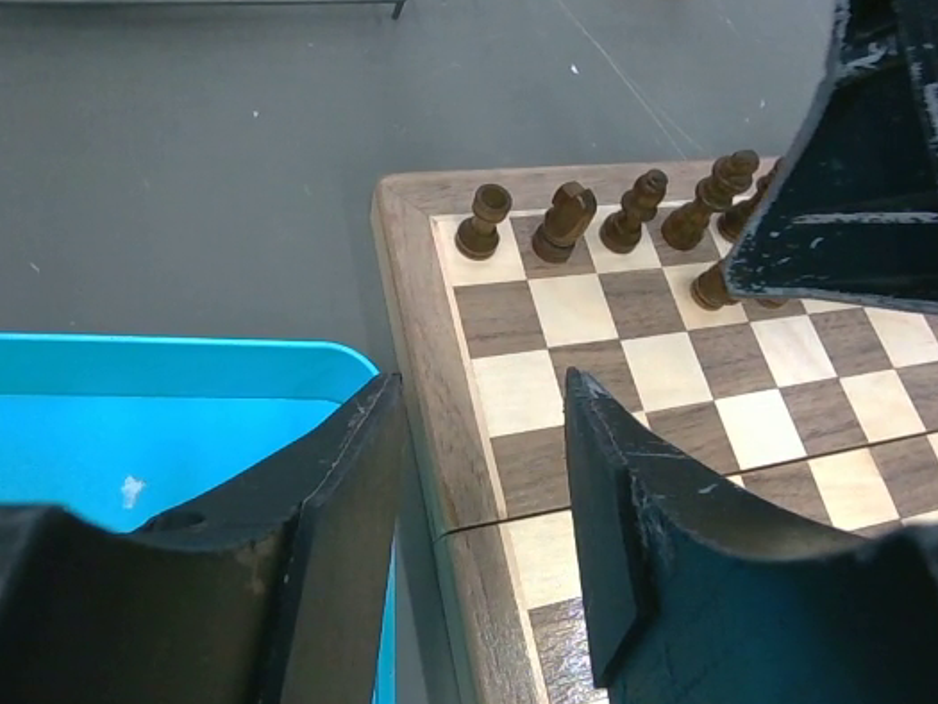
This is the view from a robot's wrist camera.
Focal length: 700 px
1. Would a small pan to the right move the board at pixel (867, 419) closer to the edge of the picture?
no
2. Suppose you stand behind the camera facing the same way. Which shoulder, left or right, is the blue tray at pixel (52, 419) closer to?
left
